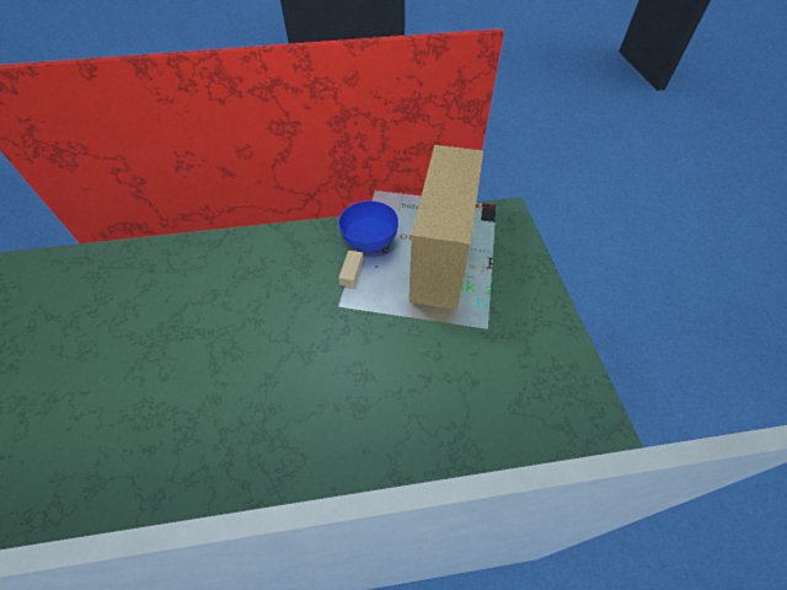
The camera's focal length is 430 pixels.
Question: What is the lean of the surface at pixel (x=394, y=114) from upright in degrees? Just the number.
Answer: 0

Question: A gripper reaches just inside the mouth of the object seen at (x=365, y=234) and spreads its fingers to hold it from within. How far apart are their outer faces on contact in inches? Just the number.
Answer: 5.0

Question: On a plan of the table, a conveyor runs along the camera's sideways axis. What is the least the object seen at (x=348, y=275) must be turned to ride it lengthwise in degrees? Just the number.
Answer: 79

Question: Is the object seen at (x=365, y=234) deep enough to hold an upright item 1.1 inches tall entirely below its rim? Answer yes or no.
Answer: yes

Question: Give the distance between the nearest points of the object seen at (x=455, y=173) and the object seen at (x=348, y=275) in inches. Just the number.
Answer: 4.6

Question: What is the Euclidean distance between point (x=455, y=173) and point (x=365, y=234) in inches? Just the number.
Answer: 10.4

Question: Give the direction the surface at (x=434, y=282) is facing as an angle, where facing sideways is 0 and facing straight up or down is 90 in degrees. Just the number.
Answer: 0

